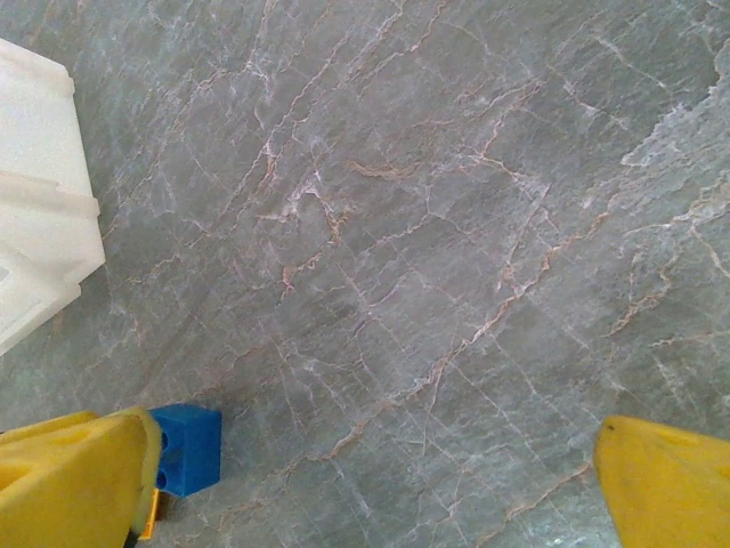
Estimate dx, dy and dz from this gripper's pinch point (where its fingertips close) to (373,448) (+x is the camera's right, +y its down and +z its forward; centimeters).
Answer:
(0.1, 2.9, 6.8)

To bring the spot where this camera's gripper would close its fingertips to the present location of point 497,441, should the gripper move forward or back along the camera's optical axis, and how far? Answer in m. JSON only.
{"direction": "forward", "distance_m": 0.045}

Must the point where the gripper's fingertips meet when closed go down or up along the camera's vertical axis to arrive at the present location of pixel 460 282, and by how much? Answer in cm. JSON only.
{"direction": "up", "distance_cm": 3.1}

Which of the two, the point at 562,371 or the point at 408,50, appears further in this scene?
the point at 408,50

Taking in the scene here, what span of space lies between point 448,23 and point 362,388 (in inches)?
5.31

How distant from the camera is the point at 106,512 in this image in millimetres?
81

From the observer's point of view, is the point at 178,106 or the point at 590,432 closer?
the point at 590,432

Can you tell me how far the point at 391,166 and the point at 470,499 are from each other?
117mm

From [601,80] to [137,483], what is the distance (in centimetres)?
15.8

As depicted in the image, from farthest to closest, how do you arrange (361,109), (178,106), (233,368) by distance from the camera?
(178,106) > (233,368) > (361,109)

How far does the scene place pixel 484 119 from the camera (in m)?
0.148

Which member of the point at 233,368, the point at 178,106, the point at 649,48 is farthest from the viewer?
the point at 178,106

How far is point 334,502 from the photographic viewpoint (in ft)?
0.551

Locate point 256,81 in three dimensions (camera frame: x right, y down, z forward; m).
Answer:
(-0.052, -0.087, 0.204)

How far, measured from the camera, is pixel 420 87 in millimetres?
160

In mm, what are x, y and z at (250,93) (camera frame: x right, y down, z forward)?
(-55, -82, 205)

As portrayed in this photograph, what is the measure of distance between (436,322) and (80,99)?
0.281 meters

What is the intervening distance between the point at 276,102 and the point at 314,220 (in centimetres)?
5.9

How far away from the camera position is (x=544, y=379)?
0.133 m

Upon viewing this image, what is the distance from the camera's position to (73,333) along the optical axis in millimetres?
272

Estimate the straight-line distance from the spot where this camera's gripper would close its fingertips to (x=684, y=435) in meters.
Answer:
0.059

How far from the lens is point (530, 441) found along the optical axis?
0.134m

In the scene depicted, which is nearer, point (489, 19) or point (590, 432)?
point (590, 432)

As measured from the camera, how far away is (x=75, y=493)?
7.3cm

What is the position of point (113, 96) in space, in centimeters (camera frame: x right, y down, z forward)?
(-15.5, -10.5, 26.7)

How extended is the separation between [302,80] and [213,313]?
112 mm

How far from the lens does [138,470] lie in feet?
0.299
